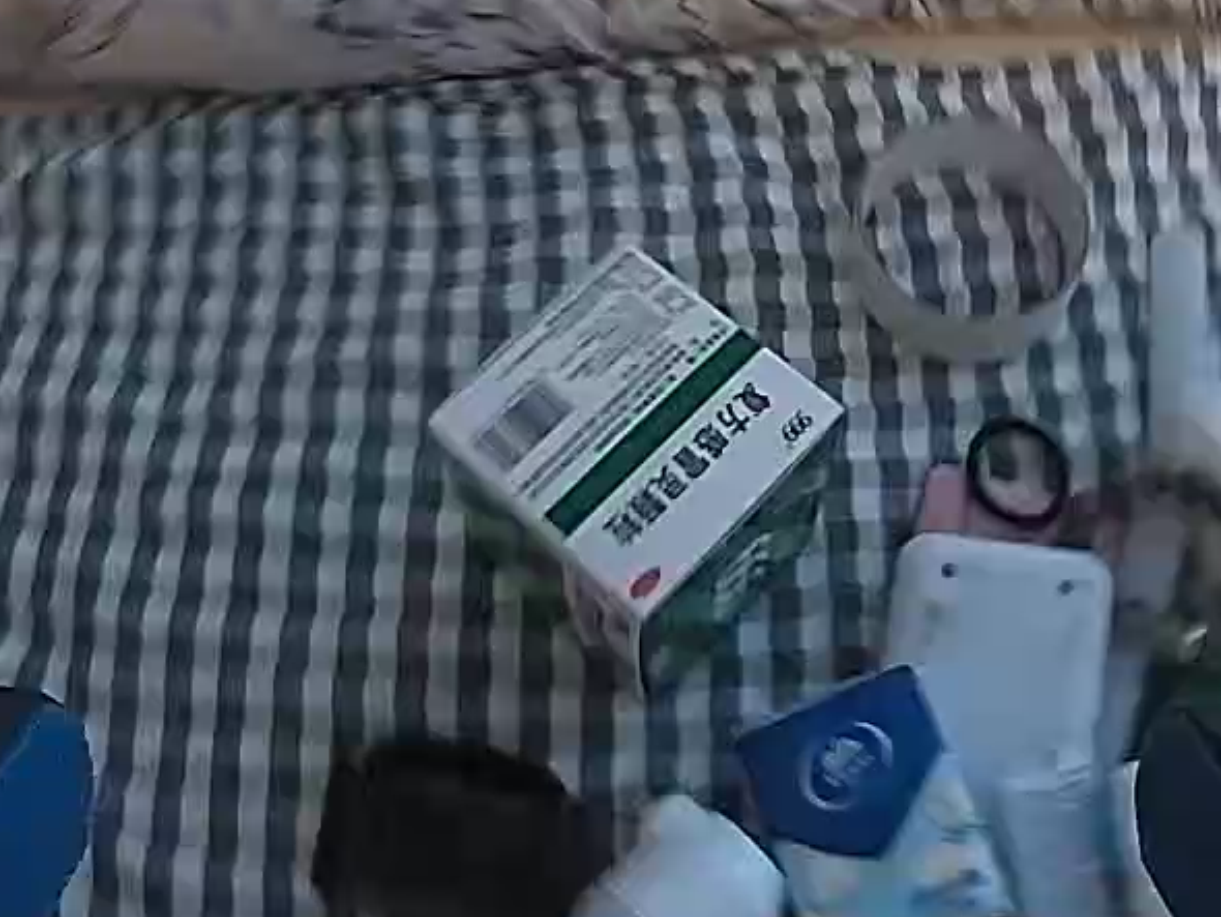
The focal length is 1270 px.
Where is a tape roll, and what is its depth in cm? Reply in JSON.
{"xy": [988, 152], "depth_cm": 44.6}
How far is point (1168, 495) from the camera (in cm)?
38.5
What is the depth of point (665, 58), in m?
0.475
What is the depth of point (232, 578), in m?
0.391
